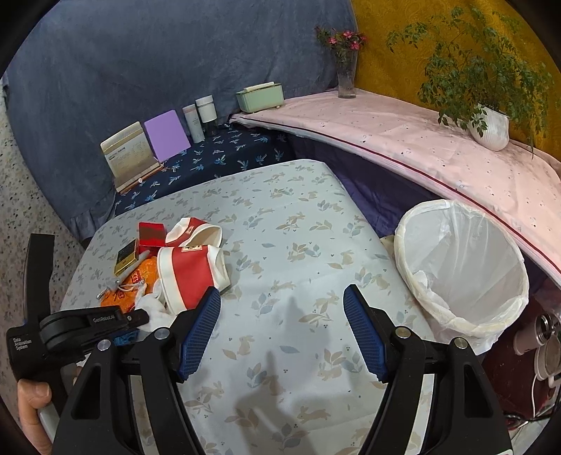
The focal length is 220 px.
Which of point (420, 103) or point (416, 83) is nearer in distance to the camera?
point (416, 83)

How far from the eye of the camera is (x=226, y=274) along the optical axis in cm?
25.5

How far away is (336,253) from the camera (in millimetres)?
283

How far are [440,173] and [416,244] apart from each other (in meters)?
0.149

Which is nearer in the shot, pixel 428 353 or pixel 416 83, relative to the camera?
pixel 428 353

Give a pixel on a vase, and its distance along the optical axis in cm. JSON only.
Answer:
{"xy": [346, 77], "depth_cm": 86.5}

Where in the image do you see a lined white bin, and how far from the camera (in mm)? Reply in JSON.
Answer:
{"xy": [420, 217], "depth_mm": 311}

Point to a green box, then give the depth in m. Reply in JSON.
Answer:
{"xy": [259, 96], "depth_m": 0.793}

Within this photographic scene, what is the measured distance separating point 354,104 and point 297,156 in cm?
35.8

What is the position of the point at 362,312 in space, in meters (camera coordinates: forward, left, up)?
(0.089, -0.036, -0.034)

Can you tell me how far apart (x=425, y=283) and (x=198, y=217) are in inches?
19.50

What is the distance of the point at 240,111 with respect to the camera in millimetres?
948

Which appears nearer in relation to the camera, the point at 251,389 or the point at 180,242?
the point at 251,389

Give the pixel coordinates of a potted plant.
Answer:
(491,126)

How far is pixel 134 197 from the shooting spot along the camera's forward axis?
625 millimetres

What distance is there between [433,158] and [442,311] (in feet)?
1.145

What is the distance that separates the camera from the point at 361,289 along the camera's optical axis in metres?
0.237

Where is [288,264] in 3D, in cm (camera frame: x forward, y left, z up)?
(28.5, -0.8, -3.8)

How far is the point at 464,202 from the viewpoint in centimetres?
29.6

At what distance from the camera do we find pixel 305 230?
32.6 centimetres

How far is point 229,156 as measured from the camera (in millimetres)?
708
